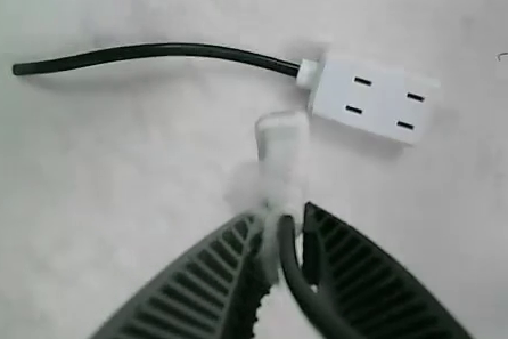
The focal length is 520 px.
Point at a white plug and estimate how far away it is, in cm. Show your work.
Location: (377, 99)
Opposite edges: (296, 80), (432, 114)
Span in pixels = sqrt((432 - 296)**2 + (114 - 80)**2) = 140 px
Real span ~ 6.1 cm
Depth = focal length * real span / span in pixels = 520 * 6.1 / 140 = 22.7 cm
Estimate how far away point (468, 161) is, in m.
0.233
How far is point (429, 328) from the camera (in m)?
0.091
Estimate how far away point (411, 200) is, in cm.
24.1
